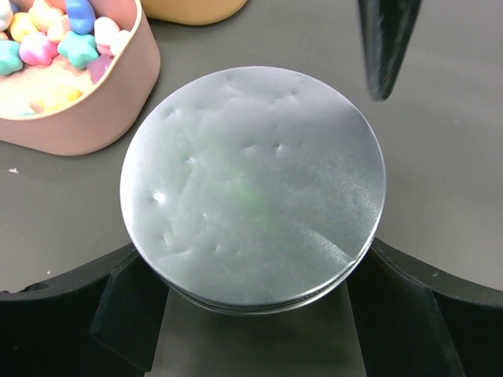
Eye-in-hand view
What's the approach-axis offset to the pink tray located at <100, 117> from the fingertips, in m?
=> 0.046
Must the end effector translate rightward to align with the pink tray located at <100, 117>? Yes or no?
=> no
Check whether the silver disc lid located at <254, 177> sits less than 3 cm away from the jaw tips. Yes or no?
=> no
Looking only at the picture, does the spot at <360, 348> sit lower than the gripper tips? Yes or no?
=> yes
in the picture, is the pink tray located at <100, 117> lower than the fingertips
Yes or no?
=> no
